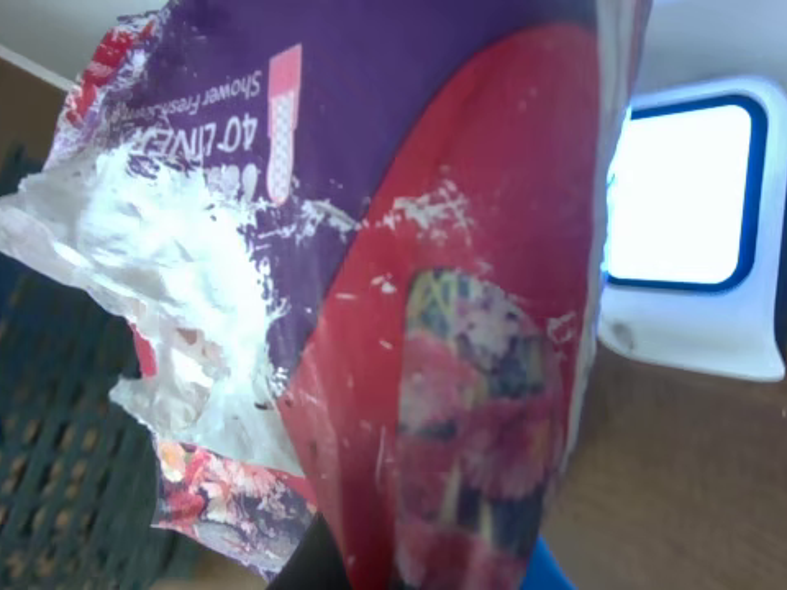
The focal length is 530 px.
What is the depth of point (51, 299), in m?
0.44
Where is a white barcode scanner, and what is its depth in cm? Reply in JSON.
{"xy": [710, 172], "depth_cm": 22.8}
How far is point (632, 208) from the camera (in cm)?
25.3
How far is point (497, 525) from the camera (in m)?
0.06
